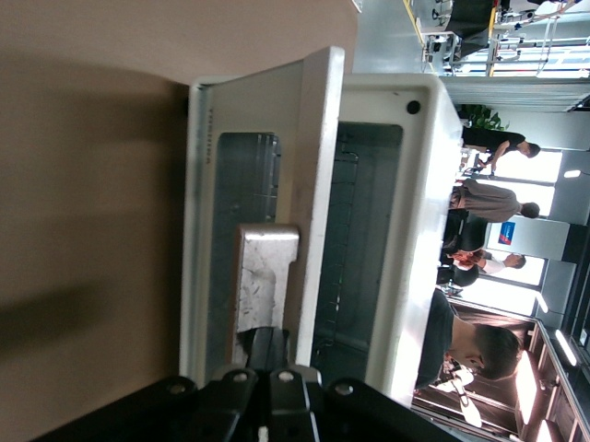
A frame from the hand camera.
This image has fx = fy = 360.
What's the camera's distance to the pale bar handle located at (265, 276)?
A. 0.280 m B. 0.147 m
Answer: B. 0.147 m
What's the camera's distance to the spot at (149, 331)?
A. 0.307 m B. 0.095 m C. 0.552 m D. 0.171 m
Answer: A. 0.307 m
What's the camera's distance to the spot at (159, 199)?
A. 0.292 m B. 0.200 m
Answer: A. 0.292 m
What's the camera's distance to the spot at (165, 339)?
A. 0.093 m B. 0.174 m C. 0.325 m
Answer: C. 0.325 m
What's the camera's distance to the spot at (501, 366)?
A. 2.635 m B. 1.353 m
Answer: B. 1.353 m
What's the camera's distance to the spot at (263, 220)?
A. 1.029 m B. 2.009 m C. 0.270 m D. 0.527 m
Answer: C. 0.270 m
